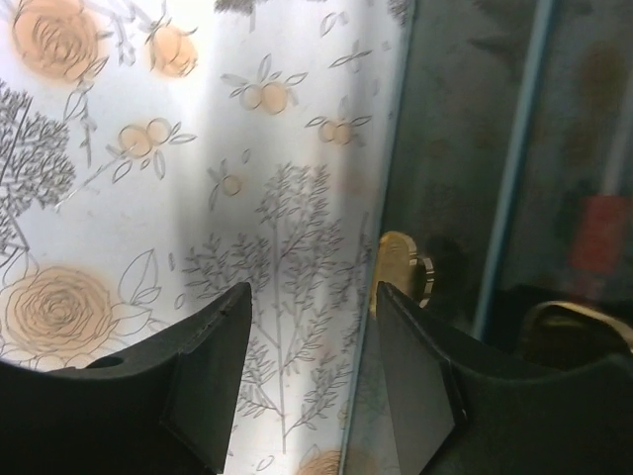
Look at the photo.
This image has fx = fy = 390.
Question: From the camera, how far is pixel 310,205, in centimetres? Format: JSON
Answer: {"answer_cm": 18.7}

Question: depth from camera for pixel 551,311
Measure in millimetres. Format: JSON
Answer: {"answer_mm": 91}

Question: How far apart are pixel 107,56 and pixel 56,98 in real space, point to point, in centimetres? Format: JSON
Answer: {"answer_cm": 2.4}

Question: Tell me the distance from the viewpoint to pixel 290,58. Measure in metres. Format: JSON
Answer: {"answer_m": 0.170}

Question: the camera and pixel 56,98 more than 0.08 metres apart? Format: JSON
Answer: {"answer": true}

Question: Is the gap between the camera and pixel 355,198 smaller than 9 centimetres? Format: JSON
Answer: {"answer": false}

